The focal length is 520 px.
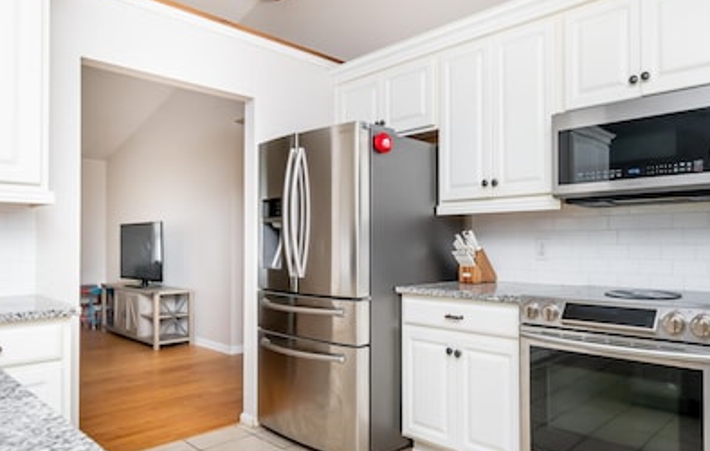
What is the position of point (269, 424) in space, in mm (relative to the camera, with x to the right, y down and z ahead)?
(-497, 1205, 3219)

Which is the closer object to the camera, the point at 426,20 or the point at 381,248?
the point at 381,248

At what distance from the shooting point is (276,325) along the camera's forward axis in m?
3.13

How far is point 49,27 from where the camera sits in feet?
8.76

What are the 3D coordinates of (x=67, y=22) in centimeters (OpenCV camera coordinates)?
(-136, -97, 290)

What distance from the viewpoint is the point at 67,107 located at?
9.43 feet

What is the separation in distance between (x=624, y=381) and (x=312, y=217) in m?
1.76

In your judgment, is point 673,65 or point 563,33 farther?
point 563,33

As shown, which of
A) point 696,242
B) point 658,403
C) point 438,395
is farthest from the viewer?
point 438,395

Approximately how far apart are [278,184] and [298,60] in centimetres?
102

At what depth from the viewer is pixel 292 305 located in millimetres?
3009

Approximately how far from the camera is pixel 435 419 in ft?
8.51

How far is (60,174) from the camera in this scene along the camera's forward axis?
2837mm

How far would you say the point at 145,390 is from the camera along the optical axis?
14.2 feet

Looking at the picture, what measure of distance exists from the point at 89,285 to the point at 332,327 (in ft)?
20.9

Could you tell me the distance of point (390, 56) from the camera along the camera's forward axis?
326 centimetres

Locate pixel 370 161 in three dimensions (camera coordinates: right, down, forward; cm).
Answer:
(10, -32, 275)

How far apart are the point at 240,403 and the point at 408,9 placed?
3.03 metres

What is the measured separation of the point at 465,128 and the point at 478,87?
222mm

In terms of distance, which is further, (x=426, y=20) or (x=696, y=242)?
(x=426, y=20)

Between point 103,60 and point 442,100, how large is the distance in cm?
175

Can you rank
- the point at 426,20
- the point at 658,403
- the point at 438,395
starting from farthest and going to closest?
the point at 426,20, the point at 438,395, the point at 658,403

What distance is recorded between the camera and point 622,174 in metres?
2.07
